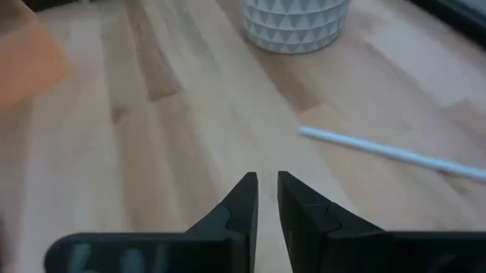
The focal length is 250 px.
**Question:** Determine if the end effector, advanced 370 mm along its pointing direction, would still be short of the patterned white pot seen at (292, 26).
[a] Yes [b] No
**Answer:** [b]

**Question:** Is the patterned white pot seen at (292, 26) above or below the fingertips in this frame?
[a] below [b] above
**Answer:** [b]

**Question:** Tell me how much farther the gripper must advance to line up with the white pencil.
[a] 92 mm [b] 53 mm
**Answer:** [a]

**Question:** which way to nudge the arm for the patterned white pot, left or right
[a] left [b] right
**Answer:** [b]

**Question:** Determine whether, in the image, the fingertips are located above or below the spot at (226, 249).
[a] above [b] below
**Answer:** [a]

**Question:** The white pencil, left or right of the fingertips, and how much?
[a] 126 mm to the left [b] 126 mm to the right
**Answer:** [b]

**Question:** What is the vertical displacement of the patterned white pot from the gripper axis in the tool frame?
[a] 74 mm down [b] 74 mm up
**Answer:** [b]

